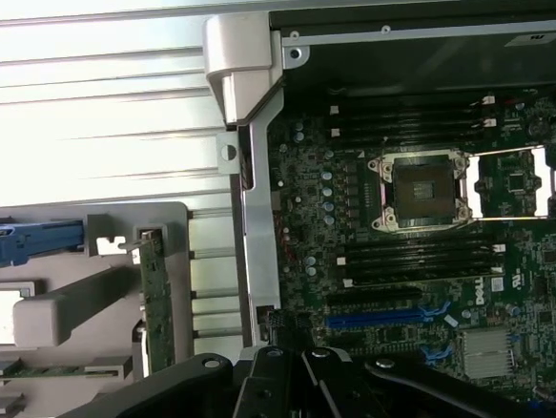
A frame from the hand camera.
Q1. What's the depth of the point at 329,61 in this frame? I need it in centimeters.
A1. 23.8

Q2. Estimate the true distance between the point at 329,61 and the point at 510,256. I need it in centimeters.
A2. 26.7

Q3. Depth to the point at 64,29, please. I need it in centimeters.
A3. 36.0

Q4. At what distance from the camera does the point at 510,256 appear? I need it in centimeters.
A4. 36.3

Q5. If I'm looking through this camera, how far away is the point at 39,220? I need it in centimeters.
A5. 35.4

